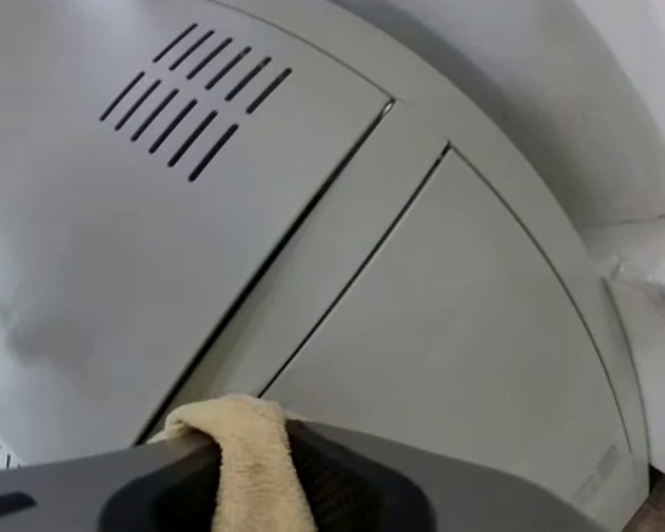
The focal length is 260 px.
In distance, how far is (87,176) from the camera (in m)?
0.077

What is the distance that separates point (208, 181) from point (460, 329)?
12.3 cm

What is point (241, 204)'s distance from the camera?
0.091m

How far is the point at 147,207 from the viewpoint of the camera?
8.3 cm

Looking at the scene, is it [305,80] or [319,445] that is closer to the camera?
[319,445]

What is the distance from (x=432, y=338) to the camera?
4.45 inches

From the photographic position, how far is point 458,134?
11.5 cm

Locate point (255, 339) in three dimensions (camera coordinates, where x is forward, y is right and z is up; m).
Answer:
(0.099, -0.031, -0.030)

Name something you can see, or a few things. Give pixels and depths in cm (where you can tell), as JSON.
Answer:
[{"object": "yellow cloth", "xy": [249, 522]}, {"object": "white locker door", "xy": [157, 263], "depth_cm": 8.2}]

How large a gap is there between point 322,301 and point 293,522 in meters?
0.092

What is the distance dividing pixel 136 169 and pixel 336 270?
8.9 cm

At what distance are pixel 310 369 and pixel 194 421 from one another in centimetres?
5.1

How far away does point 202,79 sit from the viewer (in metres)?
0.091

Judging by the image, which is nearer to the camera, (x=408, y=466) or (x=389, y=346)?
(x=408, y=466)

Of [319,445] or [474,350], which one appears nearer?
[319,445]

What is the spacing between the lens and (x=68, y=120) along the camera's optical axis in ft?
0.248

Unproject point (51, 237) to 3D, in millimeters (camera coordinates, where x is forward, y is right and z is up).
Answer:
(72, -114, 17)

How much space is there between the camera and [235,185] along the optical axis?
0.091 metres
